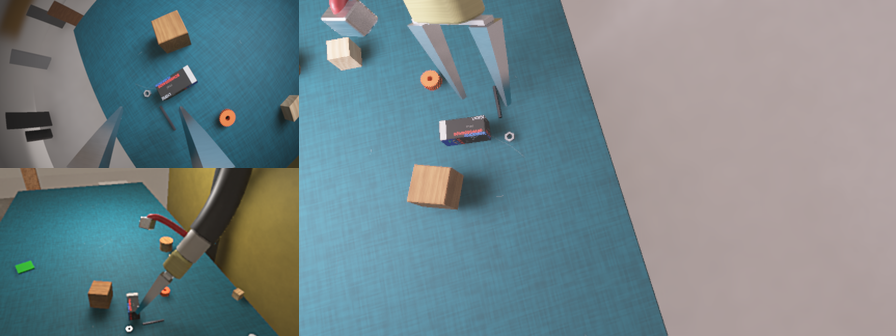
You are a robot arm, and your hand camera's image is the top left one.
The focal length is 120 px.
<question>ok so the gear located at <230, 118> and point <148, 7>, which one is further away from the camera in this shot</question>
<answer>Point <148, 7></answer>
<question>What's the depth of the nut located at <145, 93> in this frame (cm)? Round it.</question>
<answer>About 24 centimetres</answer>
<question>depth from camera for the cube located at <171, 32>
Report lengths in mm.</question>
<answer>About 177 millimetres</answer>
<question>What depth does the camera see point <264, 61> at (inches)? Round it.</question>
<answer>About 6 inches</answer>
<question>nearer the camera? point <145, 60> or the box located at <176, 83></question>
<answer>The box located at <176, 83></answer>
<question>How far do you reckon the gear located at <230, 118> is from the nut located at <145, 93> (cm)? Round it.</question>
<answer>About 16 centimetres</answer>
